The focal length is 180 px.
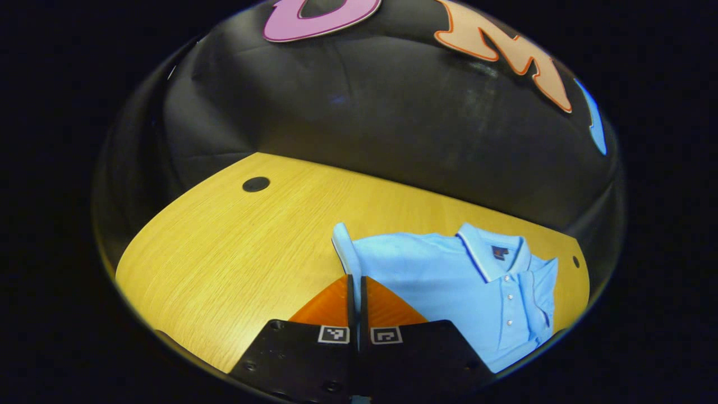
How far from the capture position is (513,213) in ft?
0.976

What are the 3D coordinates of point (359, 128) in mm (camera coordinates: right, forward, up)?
(1, 281, 149)

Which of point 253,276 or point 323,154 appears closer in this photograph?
point 253,276

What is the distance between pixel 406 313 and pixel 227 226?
0.229 meters

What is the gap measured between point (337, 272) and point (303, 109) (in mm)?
304

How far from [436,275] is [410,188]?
19.7 cm

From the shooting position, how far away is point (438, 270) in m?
0.179

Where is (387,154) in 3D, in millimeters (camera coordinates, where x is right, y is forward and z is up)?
(51, 304, 103)

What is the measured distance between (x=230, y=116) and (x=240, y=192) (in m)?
0.243

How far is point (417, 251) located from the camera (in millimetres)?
193

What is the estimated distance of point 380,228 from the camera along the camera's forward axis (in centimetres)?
22.8

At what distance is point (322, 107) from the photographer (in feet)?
0.867

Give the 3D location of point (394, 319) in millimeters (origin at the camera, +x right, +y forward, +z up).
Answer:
(19, 79, -73)

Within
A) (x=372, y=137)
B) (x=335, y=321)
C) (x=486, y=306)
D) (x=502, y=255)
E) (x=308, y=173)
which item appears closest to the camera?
(x=335, y=321)

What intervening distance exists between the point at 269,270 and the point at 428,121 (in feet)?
1.039

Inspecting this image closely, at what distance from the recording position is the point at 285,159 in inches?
14.36

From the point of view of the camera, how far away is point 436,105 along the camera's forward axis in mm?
220

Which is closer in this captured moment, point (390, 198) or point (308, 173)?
point (390, 198)

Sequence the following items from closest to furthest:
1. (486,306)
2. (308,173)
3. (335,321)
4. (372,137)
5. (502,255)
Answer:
(335,321), (486,306), (502,255), (372,137), (308,173)

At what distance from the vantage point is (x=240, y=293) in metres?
0.123

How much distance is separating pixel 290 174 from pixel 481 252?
0.346m

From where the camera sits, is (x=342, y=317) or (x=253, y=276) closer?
(x=342, y=317)

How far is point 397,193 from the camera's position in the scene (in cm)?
30.2
